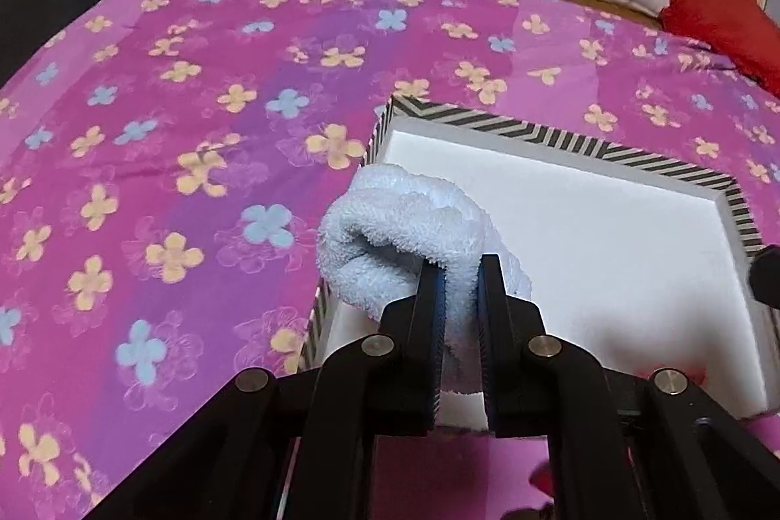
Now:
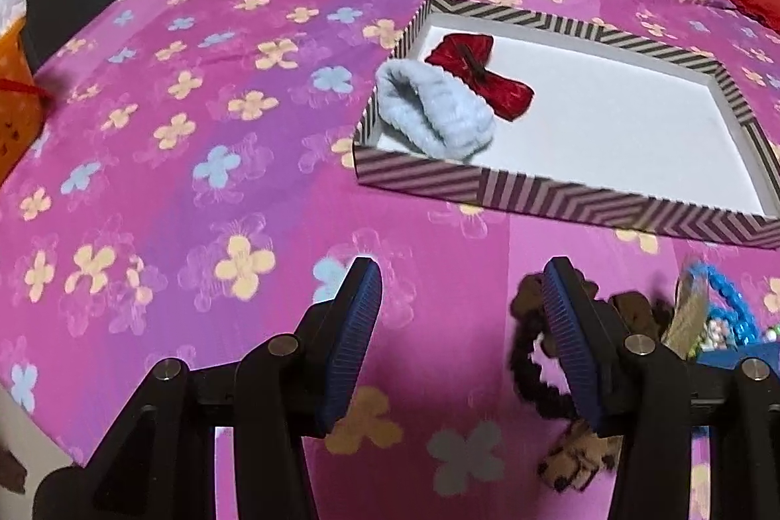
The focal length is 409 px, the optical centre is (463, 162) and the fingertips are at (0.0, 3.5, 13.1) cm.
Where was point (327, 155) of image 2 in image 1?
[266, 354]
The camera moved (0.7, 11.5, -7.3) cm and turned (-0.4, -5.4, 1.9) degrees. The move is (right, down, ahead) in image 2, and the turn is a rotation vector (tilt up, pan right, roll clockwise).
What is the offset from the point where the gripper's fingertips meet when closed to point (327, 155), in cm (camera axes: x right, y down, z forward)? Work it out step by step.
In image 1: (266, 354)
Lens distortion: too large to triangulate
Estimated depth ≈ 27.7 cm
Right of the camera ≈ -9.6 cm
Down from the camera ≈ -0.5 cm
Offset = (right, down, depth) − fingertips = (-9.6, -0.5, 27.7) − (0.0, 3.5, 13.1) = (-9.6, -4.0, 14.6) cm
Between the fingers? no
